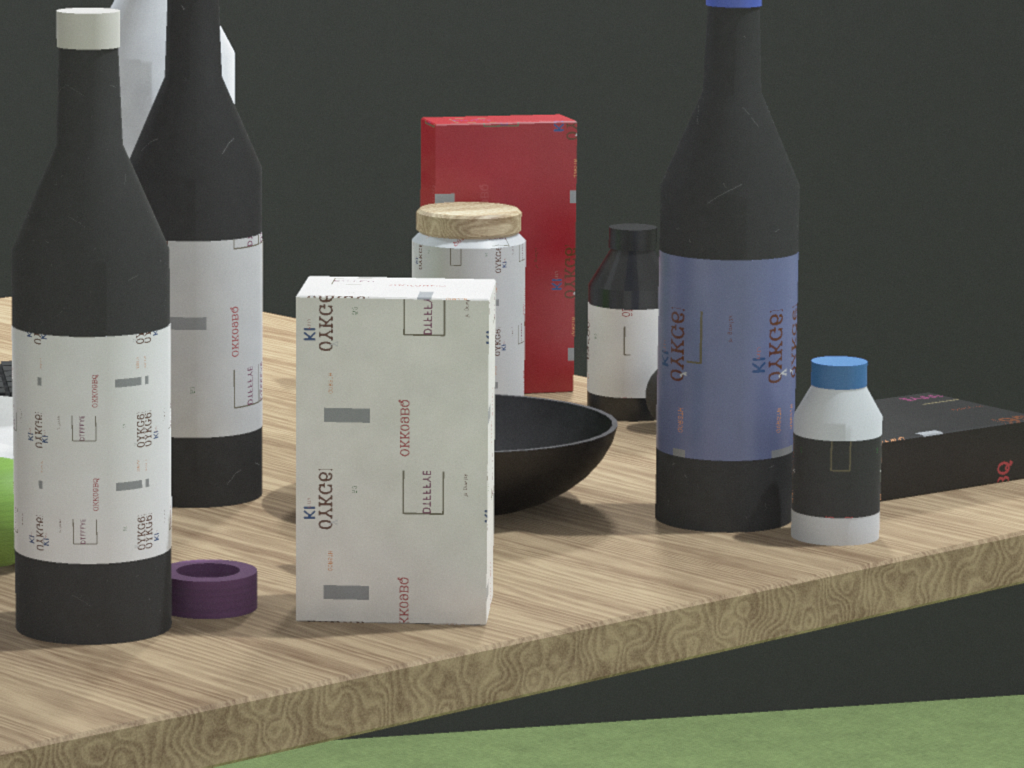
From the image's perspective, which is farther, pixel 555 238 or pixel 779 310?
pixel 555 238

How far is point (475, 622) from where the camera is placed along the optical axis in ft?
6.40

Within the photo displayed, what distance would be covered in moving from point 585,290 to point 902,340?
42.6cm

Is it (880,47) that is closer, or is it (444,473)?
(444,473)

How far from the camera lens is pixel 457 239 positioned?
8.086ft

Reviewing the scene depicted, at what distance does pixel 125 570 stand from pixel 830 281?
3.13 meters

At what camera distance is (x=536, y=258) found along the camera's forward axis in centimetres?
254.7

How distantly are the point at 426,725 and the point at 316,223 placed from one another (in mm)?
648

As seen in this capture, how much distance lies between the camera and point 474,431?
6.346 feet

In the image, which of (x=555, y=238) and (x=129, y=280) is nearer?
(x=129, y=280)

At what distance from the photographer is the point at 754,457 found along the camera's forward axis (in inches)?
85.00

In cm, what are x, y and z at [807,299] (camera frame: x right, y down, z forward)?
(37.0, -10.6, 496.6)

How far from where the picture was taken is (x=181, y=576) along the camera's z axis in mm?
1966

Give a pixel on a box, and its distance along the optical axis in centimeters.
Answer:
(395,450), 193.8 centimeters

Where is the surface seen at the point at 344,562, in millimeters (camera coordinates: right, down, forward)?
(-82, 88, 1949)

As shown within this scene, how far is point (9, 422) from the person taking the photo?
239.0cm

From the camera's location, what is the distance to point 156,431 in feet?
6.26

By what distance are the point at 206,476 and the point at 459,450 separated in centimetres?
31.0
